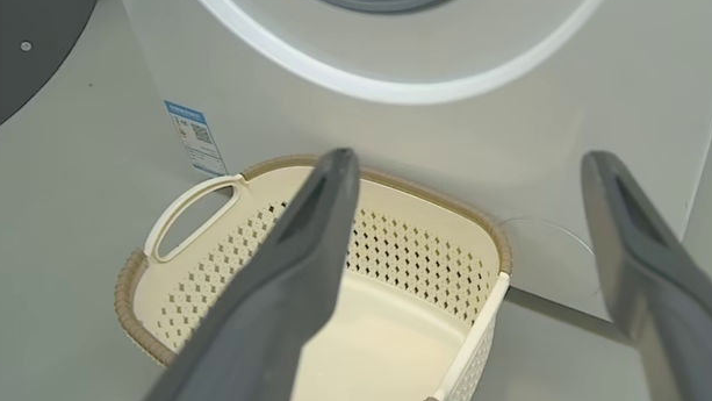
Q1. What's the z-distance of pixel <252, 358> from the camera? A rough figure will do.
A1. 0.07 m.

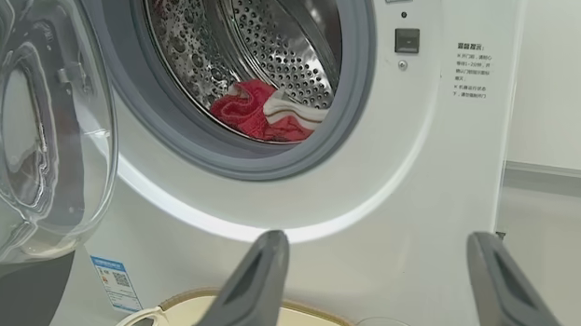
Q2. What's the z-distance of pixel <205, 253> from the camera? A rough figure will do.
A2. 0.59 m.

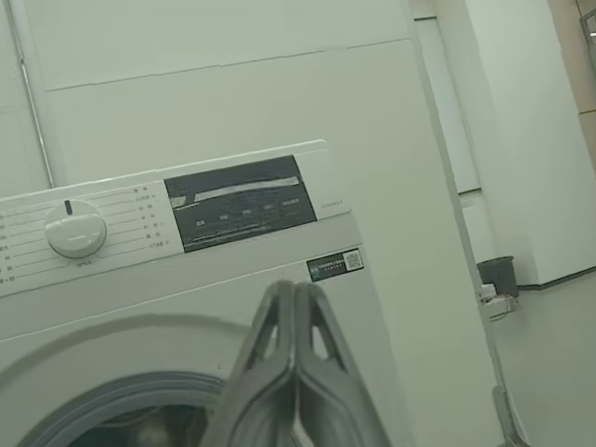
Q3. What's the z-distance of pixel <52, 205> from the camera? A rough figure will do.
A3. 0.44 m.

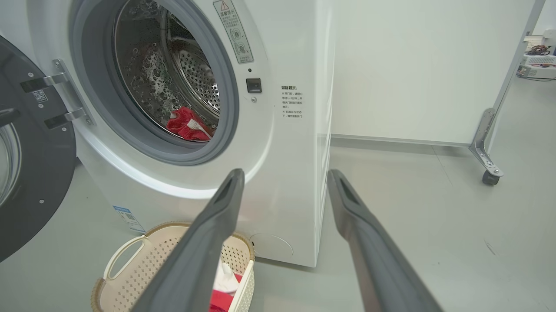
Q4. What's the z-distance of pixel <456, 166> from the camera? A rough figure will do.
A4. 0.81 m.

